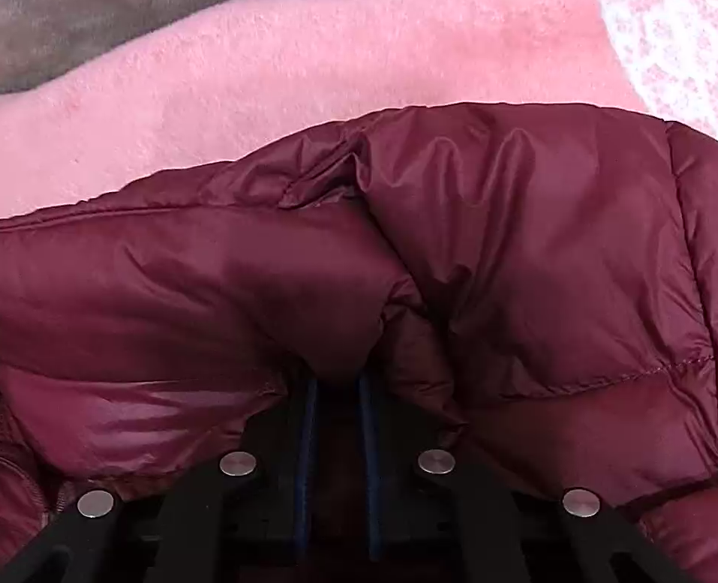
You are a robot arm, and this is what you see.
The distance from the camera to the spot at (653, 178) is 9 centimetres.
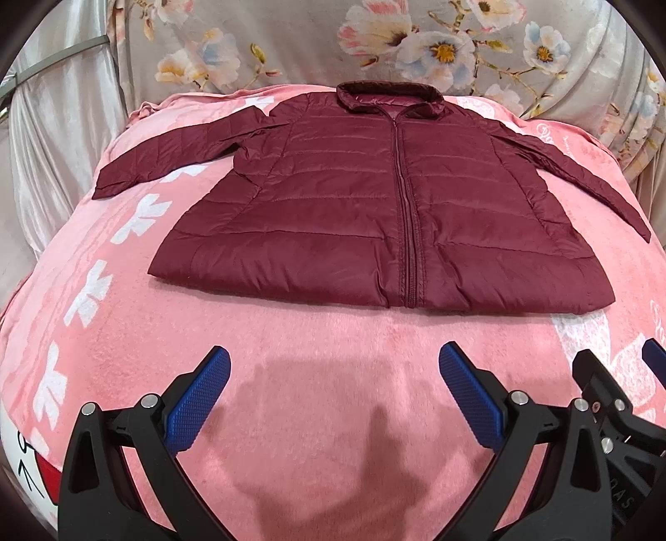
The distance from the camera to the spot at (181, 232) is 24 centimetres.
